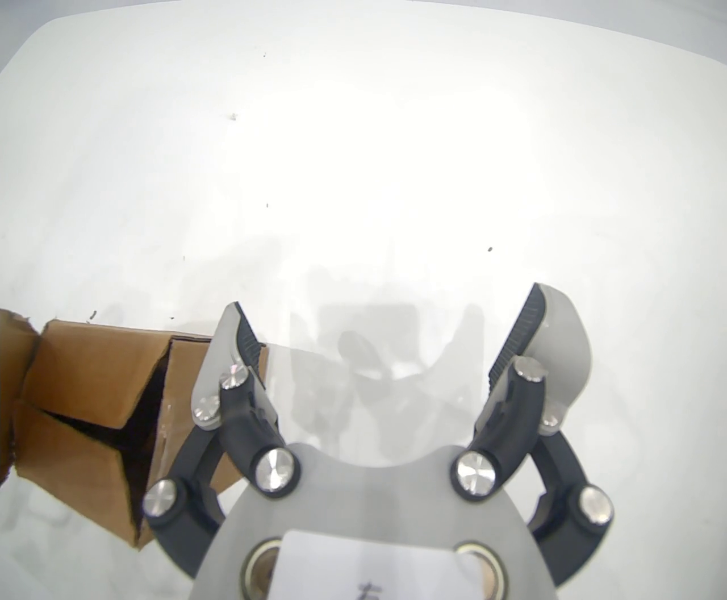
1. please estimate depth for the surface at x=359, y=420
Approx. 17 cm
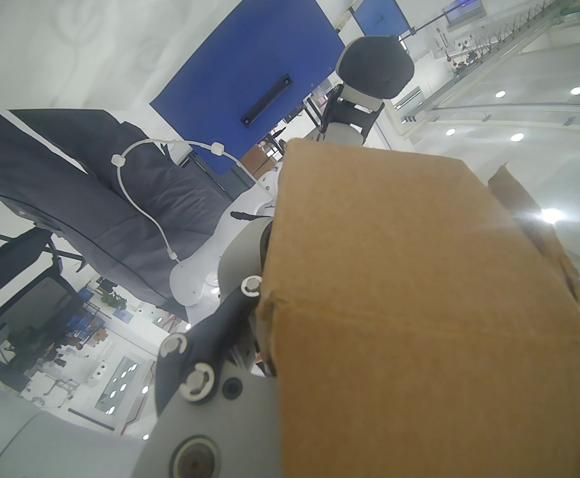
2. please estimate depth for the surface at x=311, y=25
Approx. 40 cm
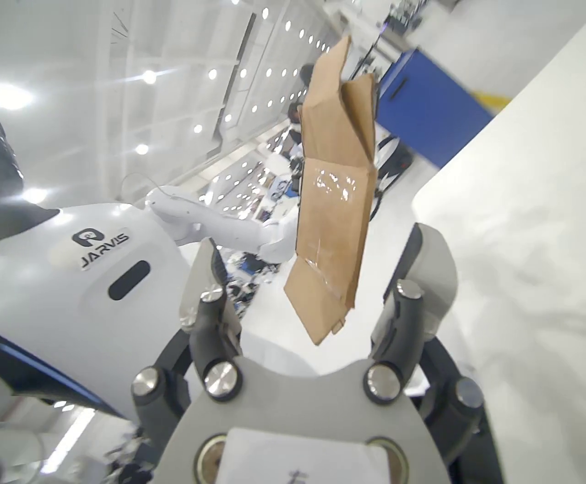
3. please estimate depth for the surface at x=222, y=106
Approx. 569 cm
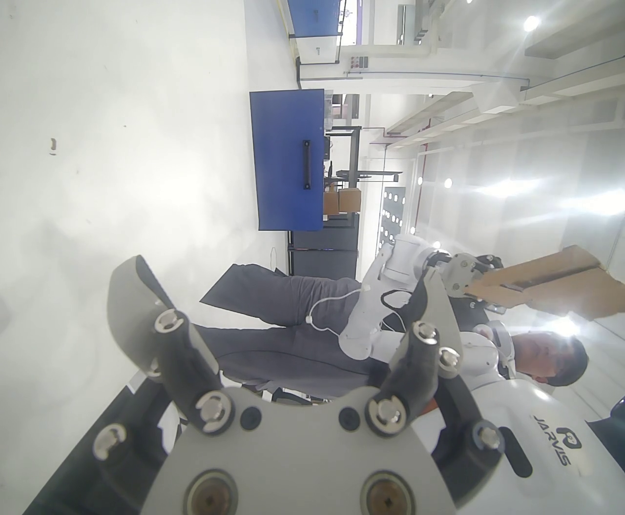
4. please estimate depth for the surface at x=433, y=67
Approx. 459 cm
